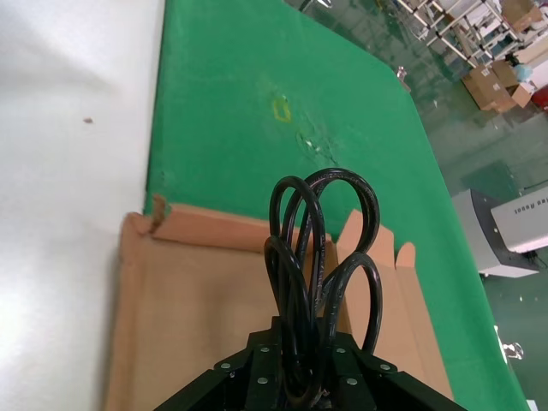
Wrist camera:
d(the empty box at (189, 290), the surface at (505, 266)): 2187 millimetres.
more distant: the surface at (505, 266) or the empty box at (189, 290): The surface at (505, 266).
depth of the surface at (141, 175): 320 millimetres.
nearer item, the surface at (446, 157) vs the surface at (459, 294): The surface at (459, 294).
